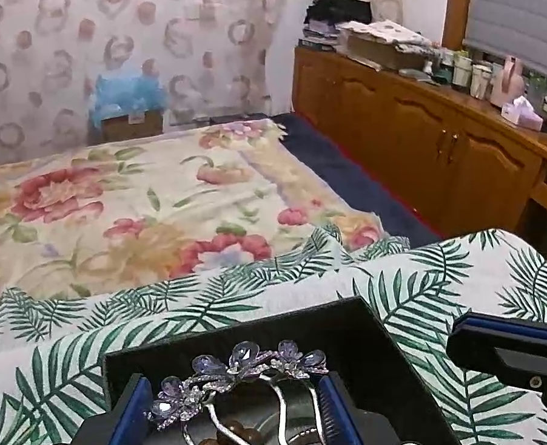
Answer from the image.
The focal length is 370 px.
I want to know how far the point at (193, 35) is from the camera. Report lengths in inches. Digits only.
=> 69.5
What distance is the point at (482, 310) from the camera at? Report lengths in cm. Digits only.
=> 26.5
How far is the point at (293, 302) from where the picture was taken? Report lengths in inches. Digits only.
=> 9.8
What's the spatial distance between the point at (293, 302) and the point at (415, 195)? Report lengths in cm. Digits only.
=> 144.4
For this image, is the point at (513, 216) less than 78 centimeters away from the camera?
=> No.
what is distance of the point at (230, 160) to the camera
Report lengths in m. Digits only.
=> 1.119
